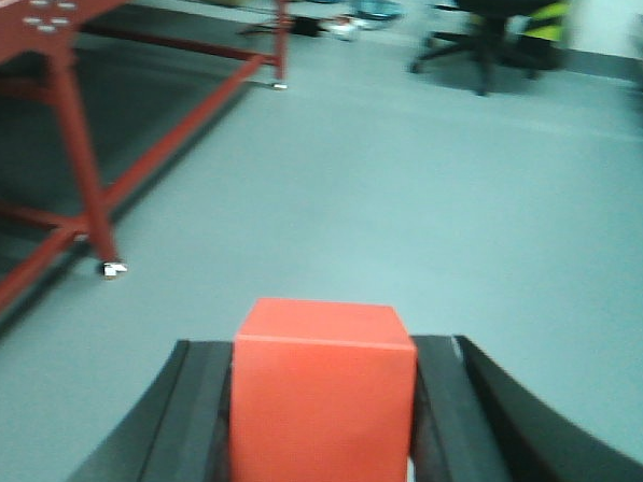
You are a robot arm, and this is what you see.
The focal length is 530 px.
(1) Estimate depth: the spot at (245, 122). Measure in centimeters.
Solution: 225.4 centimeters
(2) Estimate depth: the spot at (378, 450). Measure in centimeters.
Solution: 10.0 centimeters
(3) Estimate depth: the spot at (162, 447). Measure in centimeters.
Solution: 8.3 centimeters
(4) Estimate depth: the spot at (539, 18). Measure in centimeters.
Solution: 272.0 centimeters
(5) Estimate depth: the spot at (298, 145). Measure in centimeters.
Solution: 211.9 centimeters
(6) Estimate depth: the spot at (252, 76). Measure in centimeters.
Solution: 260.5 centimeters
